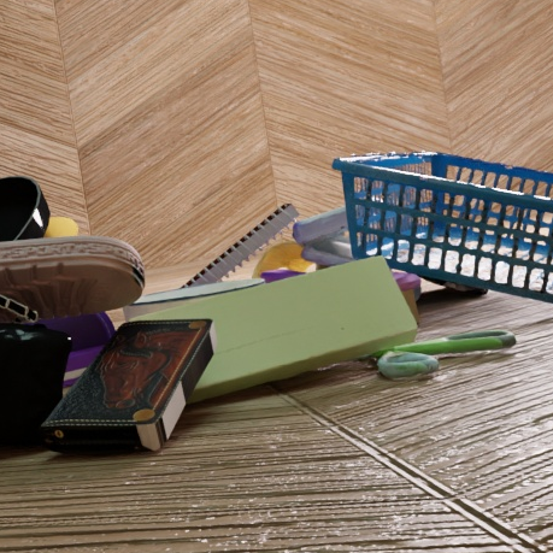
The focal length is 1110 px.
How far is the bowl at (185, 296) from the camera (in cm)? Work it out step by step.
Edge pixels: (123, 315), (258, 278)
True size across the view ≈ 11.3 cm
Apparent size = √((258 - 123)² + (315 - 278)²) = 140 px
Depth = focal length · true size / apparent size = 1110 · 11.3 / 140 = 89.6 cm
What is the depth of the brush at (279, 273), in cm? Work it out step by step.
Edge pixels: (259, 273), (419, 316)
True size across the view ≈ 15.5 cm
Apparent size = √((419 - 259)² + (316 - 273)²) = 166 px
Depth = focal length · true size / apparent size = 1110 · 15.5 / 166 = 103.6 cm
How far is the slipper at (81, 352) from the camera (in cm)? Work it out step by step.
Edge pixels: (45, 320), (69, 388)
True size across the view ≈ 6.2 cm
Apparent size = √((69 - 45)² + (388 - 320)²) = 72 px
Depth = focal length · true size / apparent size = 1110 · 6.2 / 72 = 95.6 cm
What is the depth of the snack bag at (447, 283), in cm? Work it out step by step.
Edge pixels: (409, 271), (483, 294)
True size across the view ≈ 8.2 cm
Apparent size = √((483 - 409)² + (294 - 271)²) = 77 px
Depth = focal length · true size / apparent size = 1110 · 8.2 / 77 = 118.2 cm
